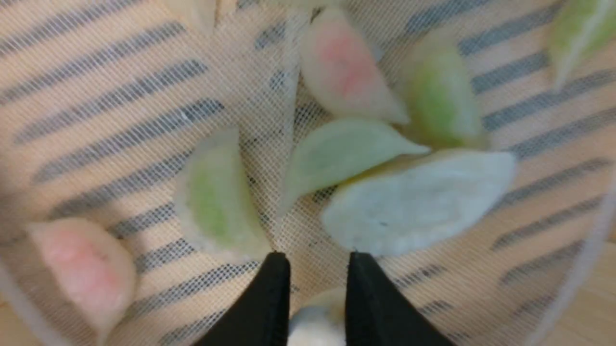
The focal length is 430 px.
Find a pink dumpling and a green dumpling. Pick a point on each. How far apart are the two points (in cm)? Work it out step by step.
Pink dumpling: pixel (344, 67), depth ≈ 13.6 cm
Green dumpling: pixel (216, 196), depth ≈ 14.3 cm
Gap across the image ≈ 5.8 cm
Depth gap = 14.3 - 13.6 = 0.7 cm
Straight-line distance = √(gap across the image² + depth gap²) = √(5.8² + 0.7²) = 5.8 cm
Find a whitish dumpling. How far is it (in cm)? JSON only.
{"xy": [418, 201], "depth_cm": 14.3}
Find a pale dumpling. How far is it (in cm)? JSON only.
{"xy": [315, 325], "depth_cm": 12.1}
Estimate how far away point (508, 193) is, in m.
0.155
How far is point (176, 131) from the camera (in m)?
0.147
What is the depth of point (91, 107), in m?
0.144
